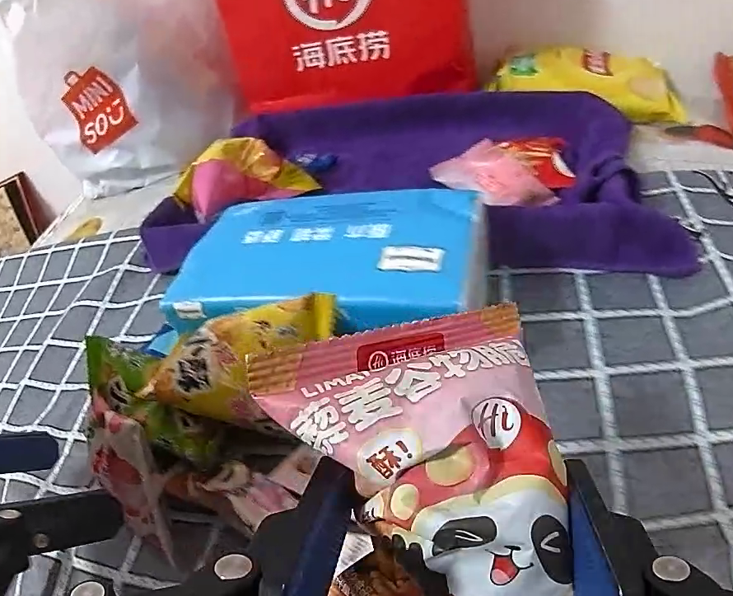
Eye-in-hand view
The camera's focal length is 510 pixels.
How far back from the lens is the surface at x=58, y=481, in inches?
About 9.4 in
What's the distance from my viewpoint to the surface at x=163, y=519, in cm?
About 19.4 cm
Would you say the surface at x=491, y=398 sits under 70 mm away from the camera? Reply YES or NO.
NO
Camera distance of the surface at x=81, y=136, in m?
About 0.500 m
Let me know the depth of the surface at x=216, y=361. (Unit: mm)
About 198 mm
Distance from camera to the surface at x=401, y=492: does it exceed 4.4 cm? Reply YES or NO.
YES
